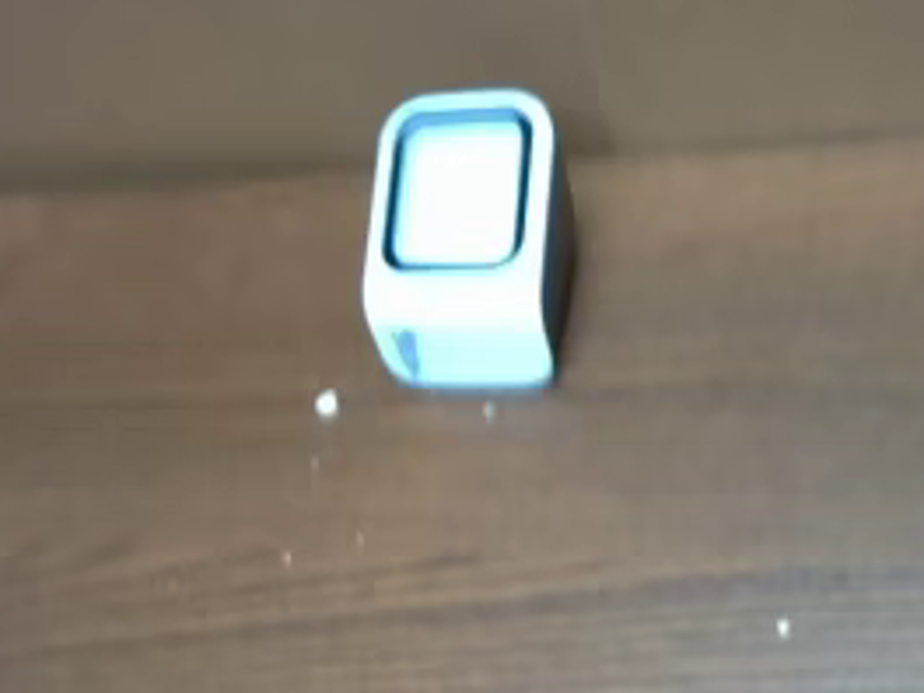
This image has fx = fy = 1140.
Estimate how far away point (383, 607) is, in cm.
52.7
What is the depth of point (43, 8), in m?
0.629
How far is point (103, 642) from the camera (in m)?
0.553
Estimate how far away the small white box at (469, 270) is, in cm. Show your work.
Real span ~ 14.2 cm
Endpoints: (469, 92), (469, 386)
Apparent span = 386 - 92 = 294 px
Depth = focal length * real span / apparent span = 1140 * 14.2 / 294 = 55.1 cm
